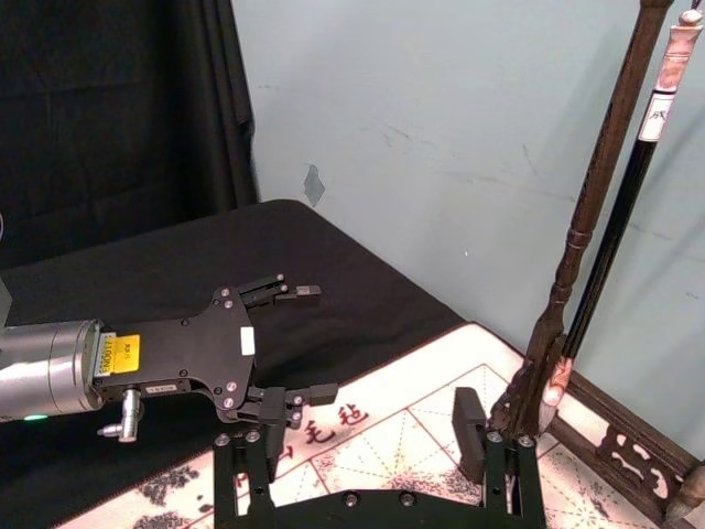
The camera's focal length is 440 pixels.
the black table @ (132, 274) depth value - 0.597 m
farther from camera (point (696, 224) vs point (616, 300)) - Point (616, 300)
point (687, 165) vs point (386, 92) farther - Point (386, 92)
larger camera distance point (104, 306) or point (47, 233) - Point (47, 233)
